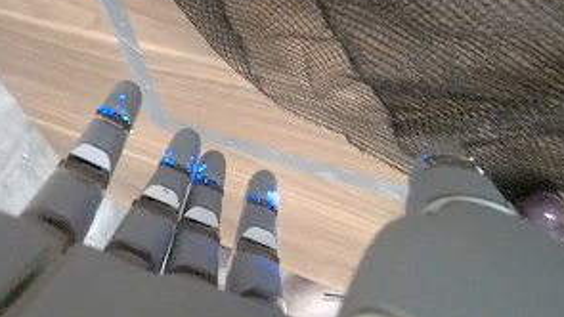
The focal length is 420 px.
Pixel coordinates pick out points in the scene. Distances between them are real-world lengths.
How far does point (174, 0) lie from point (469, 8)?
15.6 cm

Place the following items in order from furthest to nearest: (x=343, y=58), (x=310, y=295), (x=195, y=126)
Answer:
(x=310, y=295), (x=195, y=126), (x=343, y=58)

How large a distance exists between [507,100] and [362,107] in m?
0.075

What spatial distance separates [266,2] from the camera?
24.0cm

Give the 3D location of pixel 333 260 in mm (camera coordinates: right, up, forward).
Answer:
(53, -106, 486)

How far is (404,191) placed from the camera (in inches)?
13.25

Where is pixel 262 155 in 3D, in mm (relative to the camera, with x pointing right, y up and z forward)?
(-19, 2, 368)

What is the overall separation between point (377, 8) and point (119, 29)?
18.6cm

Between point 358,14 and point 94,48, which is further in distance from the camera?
point 94,48

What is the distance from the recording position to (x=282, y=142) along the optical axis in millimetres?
344

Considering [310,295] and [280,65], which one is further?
[310,295]

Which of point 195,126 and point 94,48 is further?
point 195,126

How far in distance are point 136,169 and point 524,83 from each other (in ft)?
1.295

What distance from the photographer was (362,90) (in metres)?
0.265

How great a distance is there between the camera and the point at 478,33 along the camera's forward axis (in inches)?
8.33

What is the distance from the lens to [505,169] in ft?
0.899

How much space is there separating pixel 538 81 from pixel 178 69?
21.9 centimetres

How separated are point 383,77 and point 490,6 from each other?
2.46 inches

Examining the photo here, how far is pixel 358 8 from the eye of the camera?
221 mm

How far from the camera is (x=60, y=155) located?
1.821 feet

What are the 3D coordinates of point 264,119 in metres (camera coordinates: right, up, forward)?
(-0.016, 0.027, 0.328)

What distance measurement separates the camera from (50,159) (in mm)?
551

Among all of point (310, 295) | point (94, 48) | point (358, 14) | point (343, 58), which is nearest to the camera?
point (358, 14)
